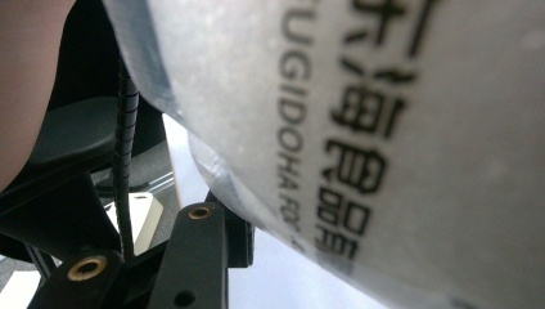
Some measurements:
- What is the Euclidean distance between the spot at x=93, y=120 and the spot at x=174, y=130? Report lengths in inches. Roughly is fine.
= 4
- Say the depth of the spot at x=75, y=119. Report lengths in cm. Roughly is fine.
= 25
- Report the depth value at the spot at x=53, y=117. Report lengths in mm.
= 256
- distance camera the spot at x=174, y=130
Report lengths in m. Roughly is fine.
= 0.35
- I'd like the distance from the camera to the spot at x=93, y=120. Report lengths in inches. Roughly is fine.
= 10
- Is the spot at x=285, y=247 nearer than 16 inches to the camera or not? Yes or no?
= yes
